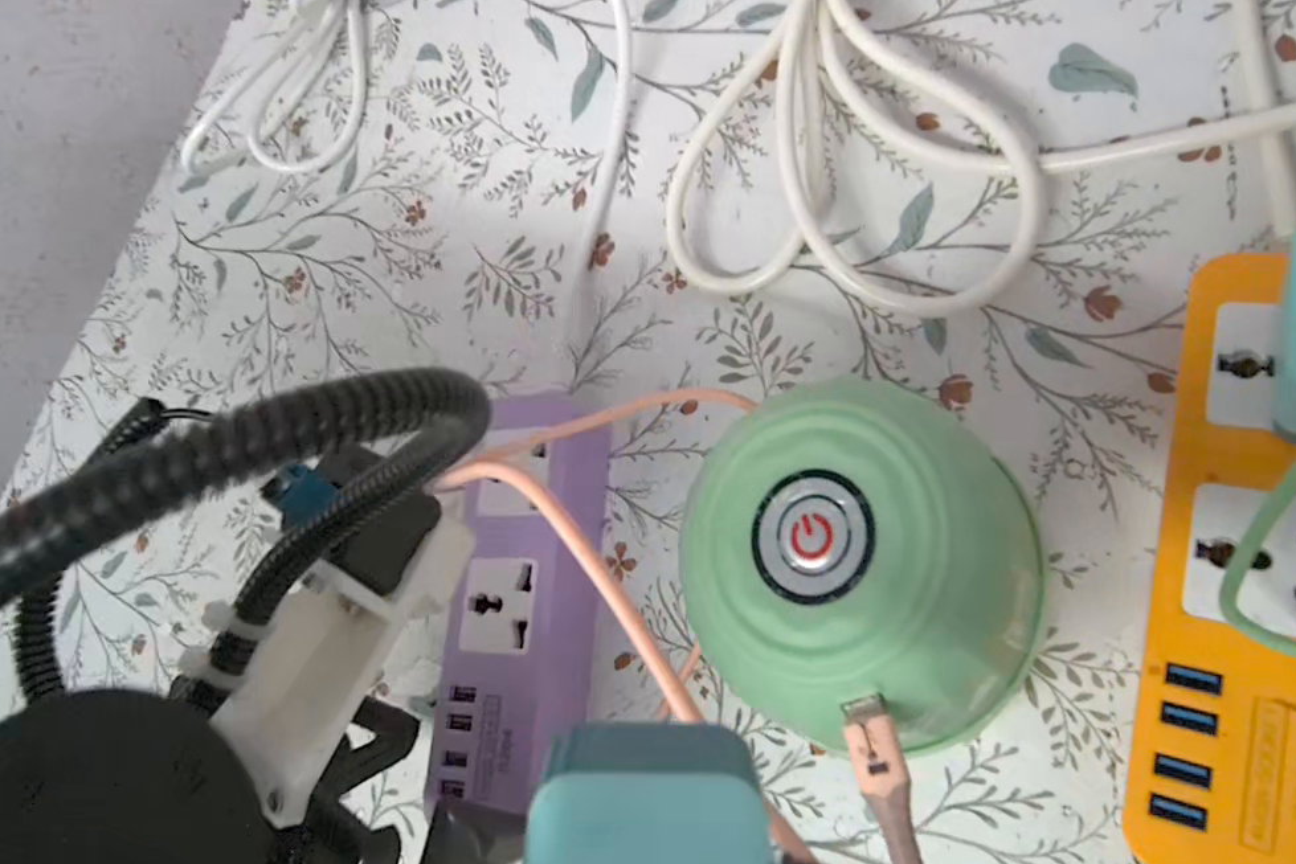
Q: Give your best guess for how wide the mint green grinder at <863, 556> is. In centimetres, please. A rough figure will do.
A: Just about 8 centimetres.
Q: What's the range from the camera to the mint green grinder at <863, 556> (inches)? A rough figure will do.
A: Around 8 inches.
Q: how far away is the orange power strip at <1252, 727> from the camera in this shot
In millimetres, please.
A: Approximately 223 millimetres.
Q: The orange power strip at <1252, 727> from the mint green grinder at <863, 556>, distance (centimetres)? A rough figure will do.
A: roughly 12 centimetres
